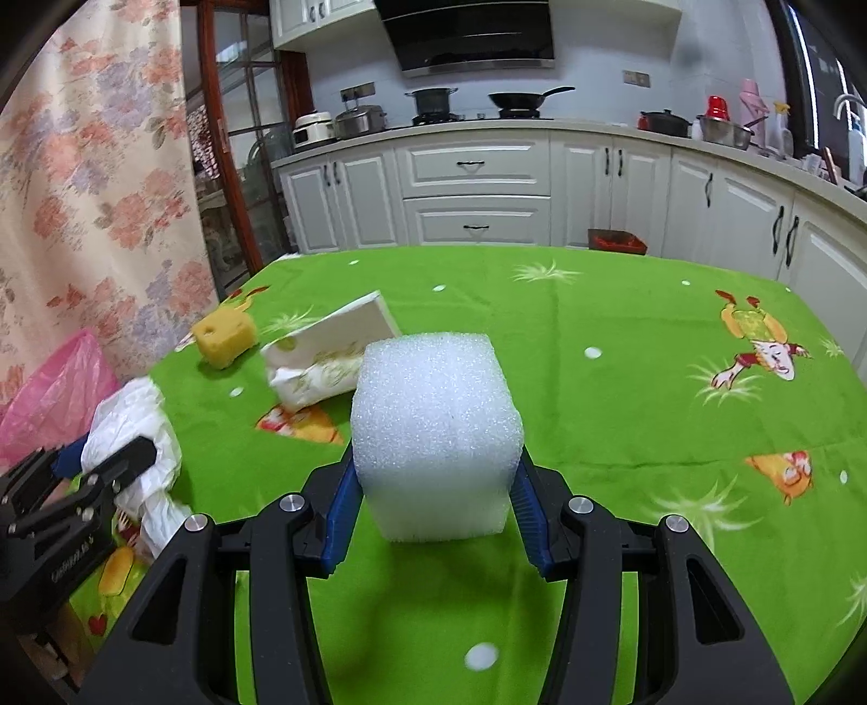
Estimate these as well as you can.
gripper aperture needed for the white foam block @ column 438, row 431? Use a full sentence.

The white foam block @ column 438, row 431 is approximately 5.1 cm in width.

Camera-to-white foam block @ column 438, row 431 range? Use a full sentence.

Along the camera's viewing axis, the white foam block @ column 438, row 431 is 9.7 cm out.

